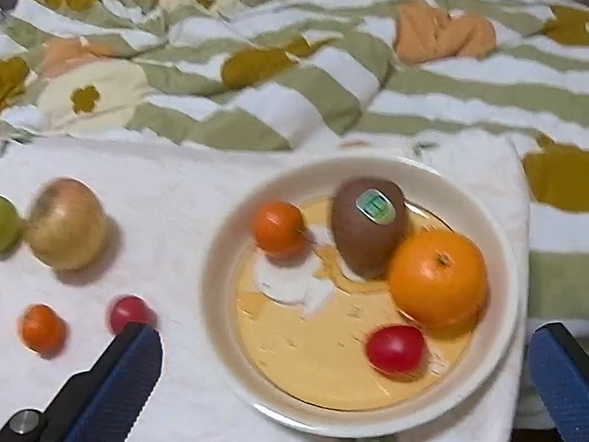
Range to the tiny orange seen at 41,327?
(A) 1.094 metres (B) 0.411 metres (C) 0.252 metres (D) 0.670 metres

(C) 0.252 metres

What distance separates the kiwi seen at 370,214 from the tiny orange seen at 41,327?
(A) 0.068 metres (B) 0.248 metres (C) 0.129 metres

(B) 0.248 metres

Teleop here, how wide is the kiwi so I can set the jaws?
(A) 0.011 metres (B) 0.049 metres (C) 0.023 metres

(B) 0.049 metres

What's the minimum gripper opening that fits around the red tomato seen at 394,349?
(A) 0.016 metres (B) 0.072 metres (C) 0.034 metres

(C) 0.034 metres

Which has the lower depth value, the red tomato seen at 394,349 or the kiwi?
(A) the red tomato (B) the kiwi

(A) the red tomato

